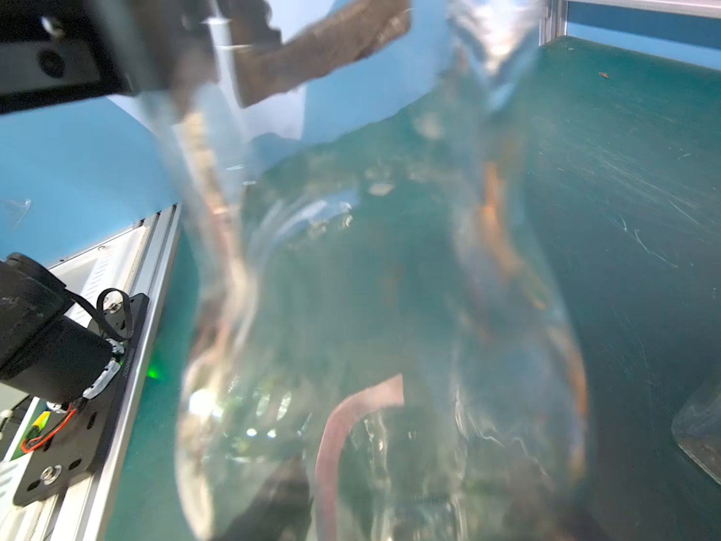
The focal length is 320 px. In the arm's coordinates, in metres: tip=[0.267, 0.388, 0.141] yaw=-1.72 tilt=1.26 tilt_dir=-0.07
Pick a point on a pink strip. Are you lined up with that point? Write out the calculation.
Pink strip: at (337, 450)
Spot straight below the gripper: (456, 536)
Gap right in the image ≈ -0.079 m
Gap up in the image ≈ 0.048 m
Image right, in the arm's axes = (cos(yaw), sin(yaw)) = (cos(-1.72), sin(-1.72)) = (-0.149, -0.989)
Image up, in the arm's axes = (-sin(yaw), cos(yaw)) = (0.989, -0.149)
Move = gap right × image right + gap up × image up = -0.079 × (-0.149, -0.989) + 0.048 × (0.989, -0.149) = (0.059, 0.071) m
Goal = tip + move = (0.267, 0.388) + (0.059, 0.071) = (0.326, 0.459) m
Distance to move = √(0.059² + 0.071²) = 0.092 m
Lined up (within 0.02 m)? 0.092 ≥ 0.02, so no
